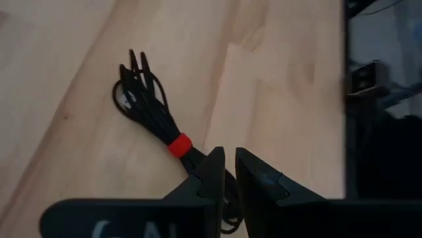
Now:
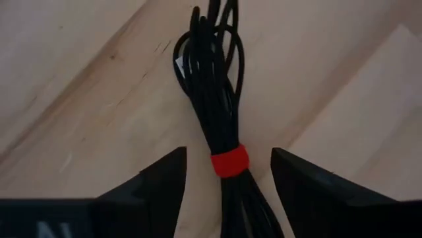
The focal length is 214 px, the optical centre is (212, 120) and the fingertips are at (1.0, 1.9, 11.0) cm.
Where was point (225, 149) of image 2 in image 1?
[173, 137]
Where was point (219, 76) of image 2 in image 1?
[150, 98]
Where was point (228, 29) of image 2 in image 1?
[141, 71]
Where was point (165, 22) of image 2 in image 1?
[98, 79]
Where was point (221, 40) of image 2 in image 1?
[140, 79]
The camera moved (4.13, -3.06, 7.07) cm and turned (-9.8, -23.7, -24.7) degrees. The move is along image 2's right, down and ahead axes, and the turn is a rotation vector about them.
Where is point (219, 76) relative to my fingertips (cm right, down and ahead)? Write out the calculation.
Same point in image 1: (150, 98)
Lens distortion: small
Corrected for the turn = (150, 98) rotated by (9.8, 23.7, 24.7) degrees = (260, 56)
Parallax in x = 260 - 219 = 41 px
Pixels from centre = 260 - 212 = 48 px
Depth = (focal length × move right - pixels from centre × move ahead) / parallax = (214 × 4.13 - 48 × 7.07) / 41 = (883.82 - 339.36) / 41 = 544.46 / 41 = 13.3 cm
Right of the camera = (x - centre x) × depth / focal length = (219 - 212) × 13.3 / 214 = 0.4 cm
Down from the camera = (y - centre y) × depth / focal length = (76 - 120) × 13.3 / 214 = -2.7 cm
From the fingertips = (right, down, depth) - fingertips = (0.4, -2.7, 13.3) - (1.0, 1.9, 11.0) = (-0.6, -4.6, 2.3) cm
Is that point where the fingertips would close? no
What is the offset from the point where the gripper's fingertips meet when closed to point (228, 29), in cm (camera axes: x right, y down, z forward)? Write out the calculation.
Same point in image 1: (141, 71)
Lens distortion: small
Corrected for the turn = (141, 71) rotated by (9.8, 23.7, 24.7) degrees = (264, 26)
Parallax in x = 264 - 228 = 36 px
Pixels from centre = 264 - 212 = 52 px
Depth = (focal length × move right - pixels from centre × move ahead) / parallax = (214 × 4.13 - 52 × 7.07) / 36 = (883.82 - 367.64) / 36 = 516.18 / 36 = 14.3 cm
Right of the camera = (x - centre x) × depth / focal length = (228 - 212) × 14.3 / 214 = 1.1 cm
Down from the camera = (y - centre y) × depth / focal length = (29 - 120) × 14.3 / 214 = -6.1 cm
From the fingertips = (right, down, depth) - fingertips = (1.1, -6.1, 14.3) - (1.0, 1.9, 11.0) = (0.1, -8.0, 3.3) cm
Is that point where the fingertips would close? no
